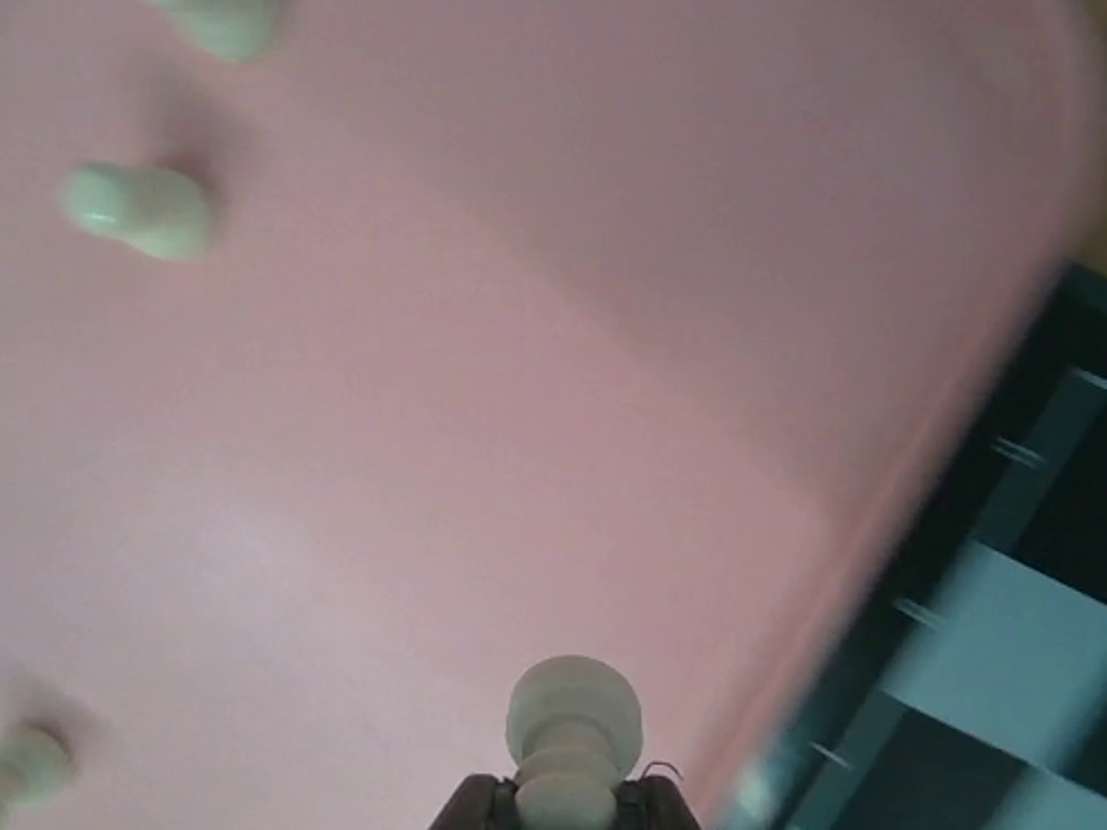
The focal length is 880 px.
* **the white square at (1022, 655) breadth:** 3.4 cm
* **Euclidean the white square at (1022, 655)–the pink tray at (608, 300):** 9.7 cm
